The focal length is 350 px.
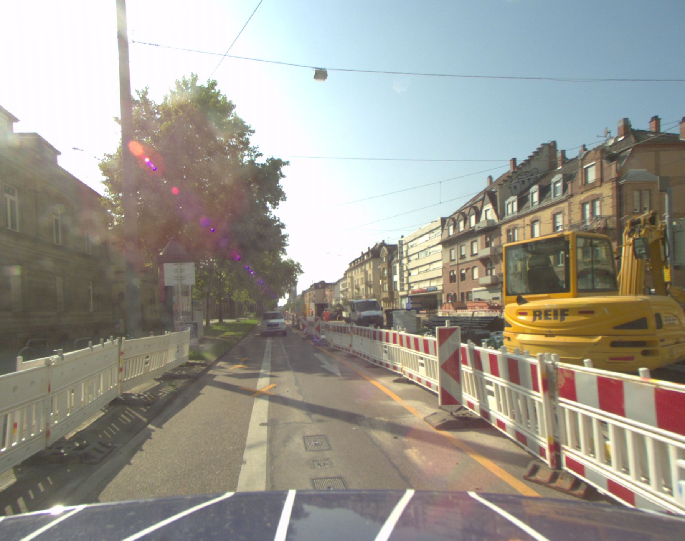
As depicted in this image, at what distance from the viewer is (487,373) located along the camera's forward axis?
4263 millimetres

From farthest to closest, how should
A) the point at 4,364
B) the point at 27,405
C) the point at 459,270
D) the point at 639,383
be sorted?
the point at 459,270 → the point at 4,364 → the point at 639,383 → the point at 27,405

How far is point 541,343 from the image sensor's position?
5.26m

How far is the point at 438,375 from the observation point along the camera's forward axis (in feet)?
15.2

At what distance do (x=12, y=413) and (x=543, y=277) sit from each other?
7056 millimetres

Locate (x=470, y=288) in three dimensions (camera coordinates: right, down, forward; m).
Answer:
(17.62, 2.94, 52.98)

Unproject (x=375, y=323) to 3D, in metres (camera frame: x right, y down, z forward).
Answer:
(2.09, 3.84, 25.20)

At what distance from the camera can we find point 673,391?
5425mm

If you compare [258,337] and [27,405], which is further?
[258,337]

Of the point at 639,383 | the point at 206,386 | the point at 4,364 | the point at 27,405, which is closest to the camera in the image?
the point at 27,405

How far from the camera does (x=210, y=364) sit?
34.5 ft

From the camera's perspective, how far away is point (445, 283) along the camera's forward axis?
60.2 meters

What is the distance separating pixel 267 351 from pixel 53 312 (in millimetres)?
12485

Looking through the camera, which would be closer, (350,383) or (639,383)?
(639,383)

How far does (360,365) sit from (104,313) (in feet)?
69.3

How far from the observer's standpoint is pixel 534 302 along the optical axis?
5.85 m

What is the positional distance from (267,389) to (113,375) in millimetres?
3147

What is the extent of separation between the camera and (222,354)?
1302 cm

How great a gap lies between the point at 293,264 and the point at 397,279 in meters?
23.6

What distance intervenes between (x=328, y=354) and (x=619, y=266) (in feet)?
29.6

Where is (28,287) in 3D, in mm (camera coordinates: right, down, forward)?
(-15402, 737, 15049)

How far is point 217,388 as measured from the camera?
292 inches

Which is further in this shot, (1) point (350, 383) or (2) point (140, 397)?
(1) point (350, 383)
